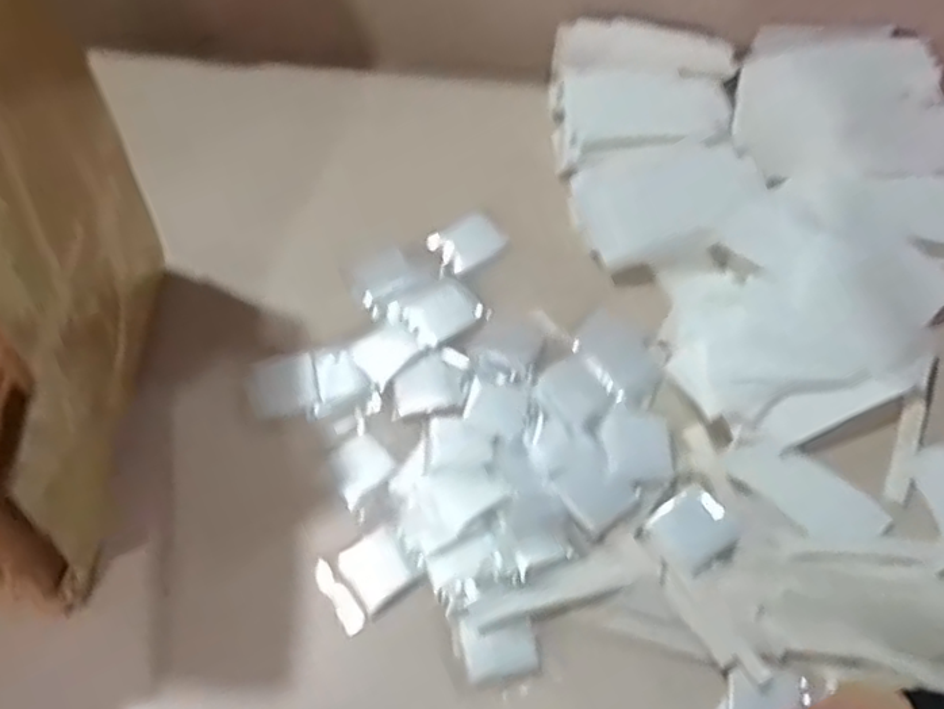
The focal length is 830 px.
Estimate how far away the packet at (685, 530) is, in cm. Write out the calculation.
Edge pixels: (657, 552), (722, 505)
Physical size ≈ 4.6 cm
Size in pixels = √((722 - 657)² + (552 - 505)²) = 80 px
Distance = focal length × physical size / size in pixels = 830 × 4.6 / 80 = 47.7 cm
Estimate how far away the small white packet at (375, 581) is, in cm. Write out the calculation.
Edge pixels: (335, 615), (413, 560)
Physical size ≈ 5.4 cm
Size in pixels = √((413 - 335)² + (615 - 560)²) = 95 px
Distance = focal length × physical size / size in pixels = 830 × 5.4 / 95 = 47.2 cm
